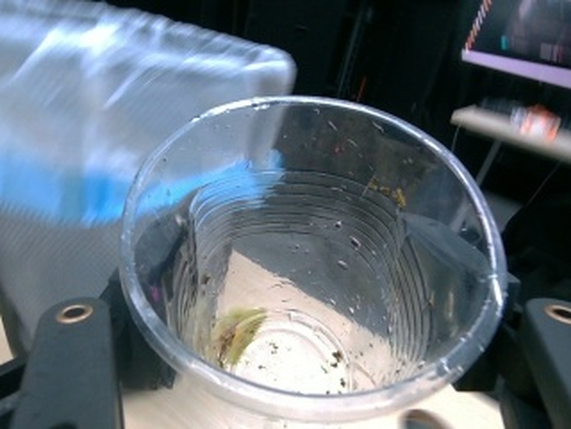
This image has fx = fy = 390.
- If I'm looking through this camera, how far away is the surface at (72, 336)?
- 2.3 in
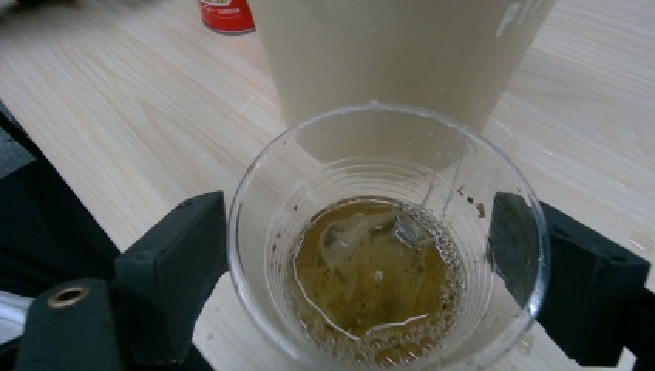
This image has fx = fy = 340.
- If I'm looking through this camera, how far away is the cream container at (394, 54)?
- 4.9 in
